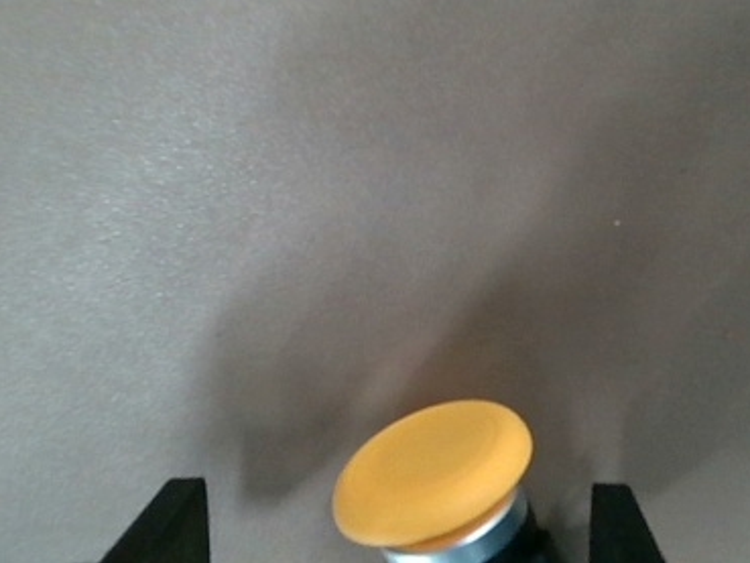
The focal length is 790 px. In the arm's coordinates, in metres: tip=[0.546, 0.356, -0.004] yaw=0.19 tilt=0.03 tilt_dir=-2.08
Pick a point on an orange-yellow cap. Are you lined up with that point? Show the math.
Orange-yellow cap: at (442, 468)
Spot straight below the gripper: (406, 515)
Error right in the image ≈ 0.008 m
Error up in the image ≈ 0.020 m
Image right, in the arm's axes = (cos(yaw), sin(yaw)) = (cos(0.19), sin(0.19)) = (0.982, 0.189)
Image up, in the arm's axes = (-sin(yaw), cos(yaw)) = (-0.189, 0.982)
Move = error right × image right + error up × image up = 0.008 × (0.982, 0.189) + 0.020 × (-0.189, 0.982) = (0.004, 0.021) m
Target = tip + move = (0.546, 0.356) + (0.004, 0.021) = (0.550, 0.377) m
Length of the move = √(0.004² + 0.021²) = 0.021 m
Lined up (within 0.02 m)? 0.021 ≥ 0.02, so no
